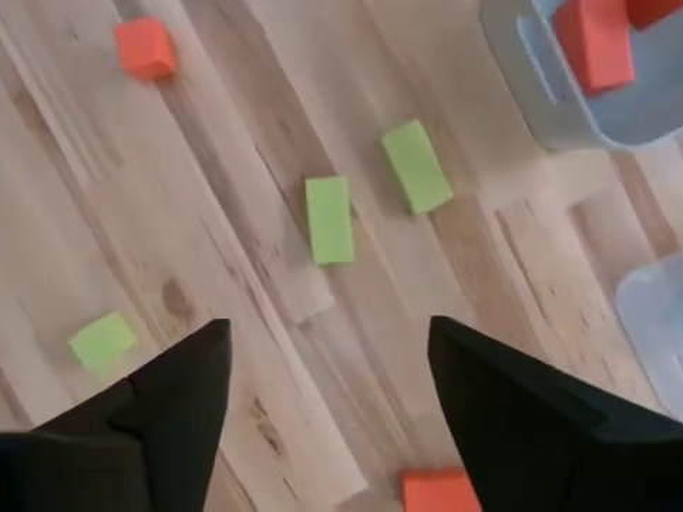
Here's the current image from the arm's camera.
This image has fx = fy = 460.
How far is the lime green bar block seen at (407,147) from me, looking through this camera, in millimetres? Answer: About 330 mm.
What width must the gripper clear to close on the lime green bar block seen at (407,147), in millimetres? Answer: About 31 mm.
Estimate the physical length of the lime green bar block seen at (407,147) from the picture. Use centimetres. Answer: About 6.2 cm.
